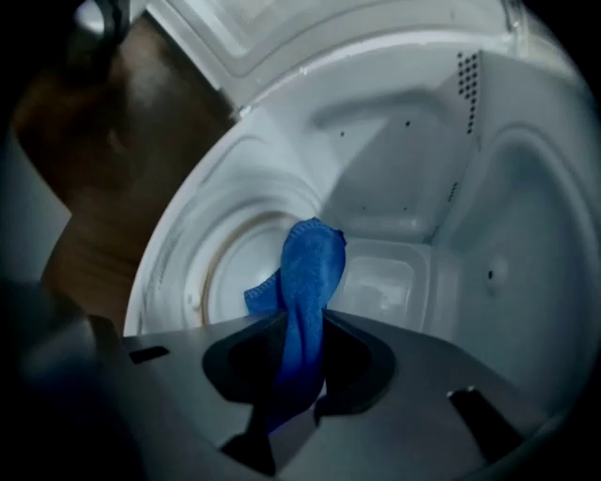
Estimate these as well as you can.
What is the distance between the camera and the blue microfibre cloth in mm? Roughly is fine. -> That's 107 mm.
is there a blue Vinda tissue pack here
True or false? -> false
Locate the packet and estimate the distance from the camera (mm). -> I can't spot any packet.
